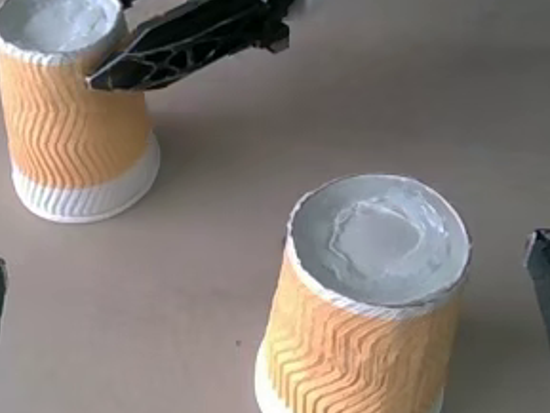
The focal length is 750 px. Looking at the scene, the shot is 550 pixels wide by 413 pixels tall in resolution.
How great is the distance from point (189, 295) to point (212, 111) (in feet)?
0.356

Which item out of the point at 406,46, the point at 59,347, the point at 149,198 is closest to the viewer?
the point at 59,347

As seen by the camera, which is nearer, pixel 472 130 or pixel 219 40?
pixel 219 40

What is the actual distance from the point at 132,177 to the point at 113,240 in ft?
0.096

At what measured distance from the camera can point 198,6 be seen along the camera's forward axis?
29.1cm

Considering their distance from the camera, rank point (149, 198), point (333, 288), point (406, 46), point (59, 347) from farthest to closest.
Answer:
point (406, 46)
point (149, 198)
point (59, 347)
point (333, 288)

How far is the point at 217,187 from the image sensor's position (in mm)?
338

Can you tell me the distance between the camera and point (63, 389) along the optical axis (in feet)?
0.882

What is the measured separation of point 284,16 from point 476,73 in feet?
0.399

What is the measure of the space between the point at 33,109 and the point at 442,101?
7.68 inches

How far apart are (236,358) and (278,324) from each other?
48 mm

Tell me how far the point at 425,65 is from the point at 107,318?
0.211m

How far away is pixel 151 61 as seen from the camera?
291 millimetres

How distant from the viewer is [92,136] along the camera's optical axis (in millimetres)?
305

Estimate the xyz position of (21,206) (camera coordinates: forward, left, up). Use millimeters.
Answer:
(326, 113, 0)

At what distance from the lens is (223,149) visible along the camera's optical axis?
1.160ft

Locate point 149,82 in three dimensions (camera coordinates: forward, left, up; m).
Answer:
(0.299, 0.050, 0.049)

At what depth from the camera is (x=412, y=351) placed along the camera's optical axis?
217 mm

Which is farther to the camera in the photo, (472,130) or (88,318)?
(472,130)

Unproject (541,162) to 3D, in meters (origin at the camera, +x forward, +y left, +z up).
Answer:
(0.350, -0.118, 0.019)

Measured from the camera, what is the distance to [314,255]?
0.712 feet

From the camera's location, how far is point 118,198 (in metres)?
0.324
